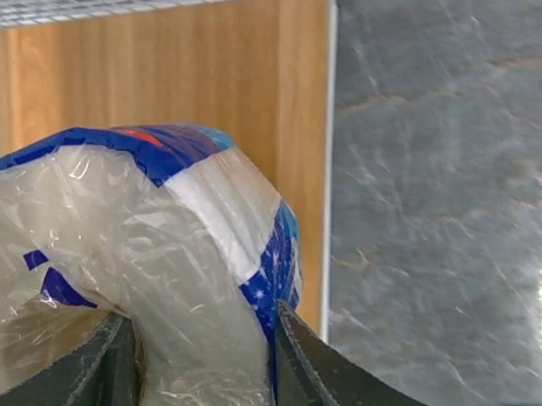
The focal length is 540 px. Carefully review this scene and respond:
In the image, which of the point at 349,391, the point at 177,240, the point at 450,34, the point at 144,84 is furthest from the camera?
the point at 144,84

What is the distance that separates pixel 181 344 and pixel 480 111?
162mm

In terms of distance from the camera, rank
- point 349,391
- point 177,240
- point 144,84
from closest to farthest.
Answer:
point 349,391 < point 177,240 < point 144,84

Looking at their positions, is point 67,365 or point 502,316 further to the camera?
point 502,316

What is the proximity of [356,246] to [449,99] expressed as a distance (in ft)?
0.238

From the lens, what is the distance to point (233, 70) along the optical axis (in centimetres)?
24.5

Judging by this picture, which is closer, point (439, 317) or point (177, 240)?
point (177, 240)

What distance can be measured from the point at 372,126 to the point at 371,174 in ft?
0.068

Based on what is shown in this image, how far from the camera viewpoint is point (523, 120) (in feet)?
0.726

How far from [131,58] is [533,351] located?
0.732 feet

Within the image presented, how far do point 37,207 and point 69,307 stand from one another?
0.026 meters

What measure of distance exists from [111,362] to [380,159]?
17.1 cm

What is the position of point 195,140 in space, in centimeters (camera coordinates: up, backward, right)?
(1.8, -15.8, -2.2)

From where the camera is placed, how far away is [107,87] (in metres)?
0.269

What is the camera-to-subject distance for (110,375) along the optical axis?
3.60 inches

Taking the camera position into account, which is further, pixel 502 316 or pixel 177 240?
pixel 502 316

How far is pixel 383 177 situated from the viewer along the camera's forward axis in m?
0.240

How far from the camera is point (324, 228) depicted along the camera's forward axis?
244 mm

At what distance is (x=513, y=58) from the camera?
0.221 metres

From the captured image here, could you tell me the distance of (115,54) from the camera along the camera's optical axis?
266 millimetres

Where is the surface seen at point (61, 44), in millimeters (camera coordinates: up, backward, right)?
(84, -276, -111)

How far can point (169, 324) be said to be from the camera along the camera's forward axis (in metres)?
0.123

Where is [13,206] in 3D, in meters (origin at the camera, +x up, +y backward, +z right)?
(-0.001, -0.124, -0.063)
